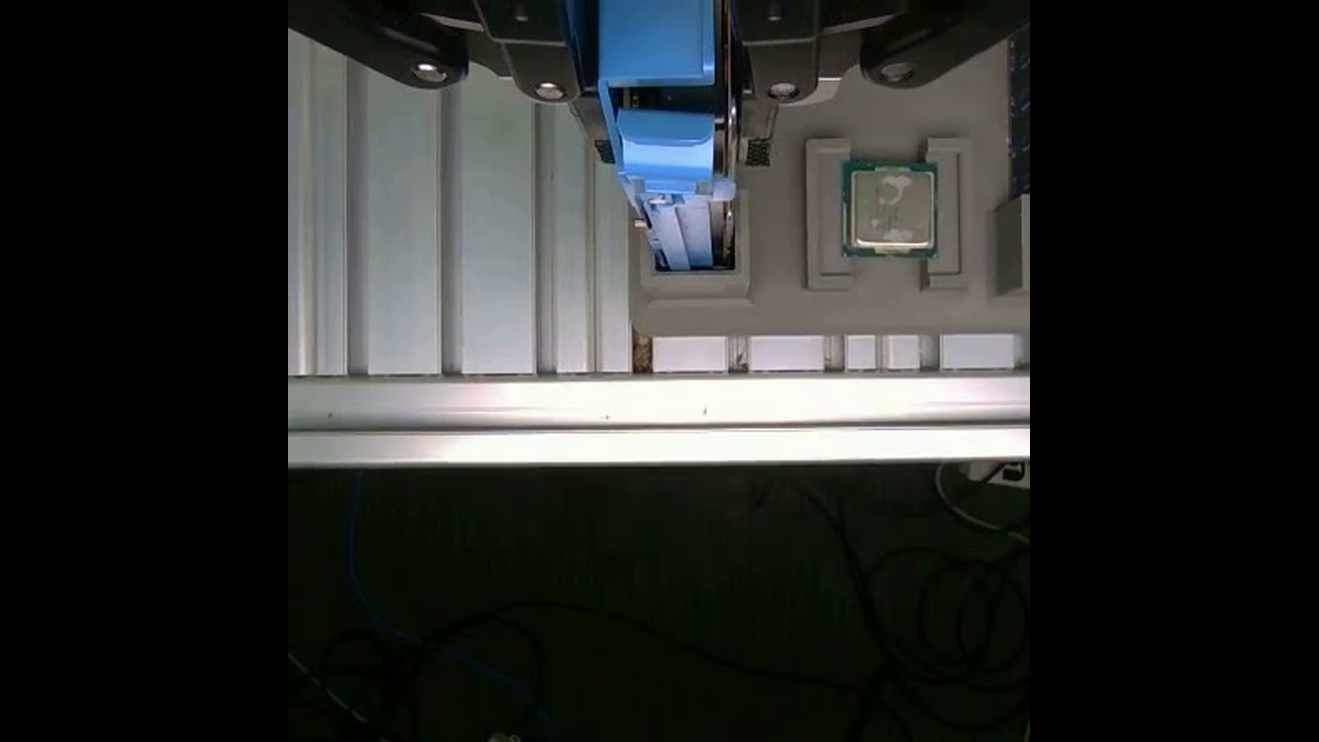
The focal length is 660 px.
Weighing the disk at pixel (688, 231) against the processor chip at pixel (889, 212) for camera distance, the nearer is the disk.
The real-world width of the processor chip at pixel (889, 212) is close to 3.7 centimetres.
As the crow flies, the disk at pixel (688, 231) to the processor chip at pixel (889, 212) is 10.5 centimetres.
